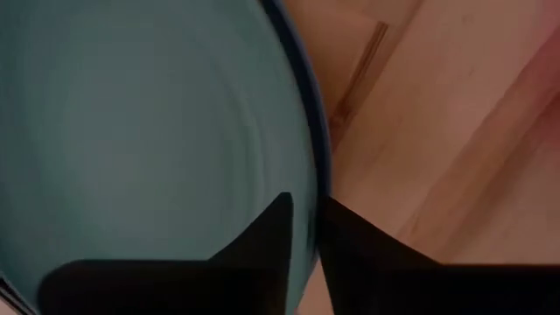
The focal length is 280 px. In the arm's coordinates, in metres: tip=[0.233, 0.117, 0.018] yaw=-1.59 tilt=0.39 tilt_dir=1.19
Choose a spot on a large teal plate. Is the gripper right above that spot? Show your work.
Large teal plate: at (156, 141)
Where the gripper would land: (322, 191)
Gap right in the picture ≈ -0.097 m
Gap up in the picture ≈ 0.018 m
Picture right, in the arm's axes = (cos(yaw), sin(yaw)) = (cos(-1.59), sin(-1.59)) = (-0.019, -1.000)
Picture up, in the arm's axes = (-sin(yaw), cos(yaw)) = (1.000, -0.019)
Move = gap right × picture right + gap up × picture up = -0.097 × (-0.019, -1.000) + 0.018 × (1.000, -0.019) = (0.020, 0.097) m
Goal = tip + move = (0.233, 0.117) + (0.020, 0.097) = (0.253, 0.214) m
Length of the move = √(0.020² + 0.097²) = 0.099 m
Lined up (within 0.02 m)? 0.099 ≥ 0.02, so no
